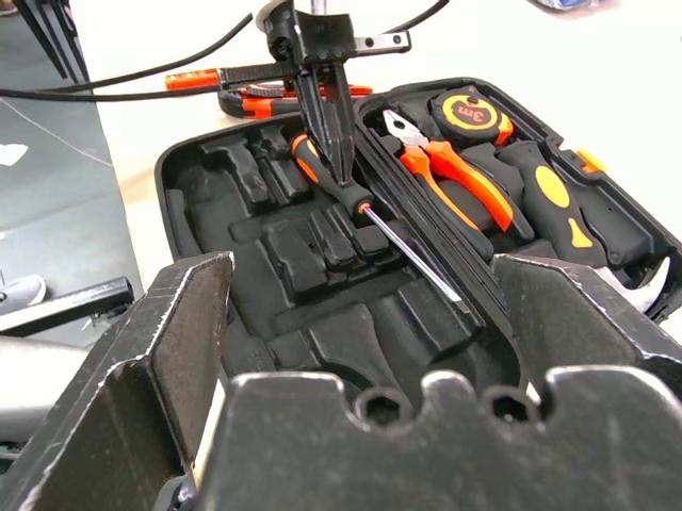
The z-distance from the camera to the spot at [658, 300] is 23.9 cm.
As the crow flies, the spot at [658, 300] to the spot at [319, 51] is 24.1 cm.
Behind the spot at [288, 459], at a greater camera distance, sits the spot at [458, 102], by 29.6 cm.
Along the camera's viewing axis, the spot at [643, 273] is 25.9 cm out.
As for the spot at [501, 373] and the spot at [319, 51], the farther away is the spot at [319, 51].
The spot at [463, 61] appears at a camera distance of 40.8 cm.
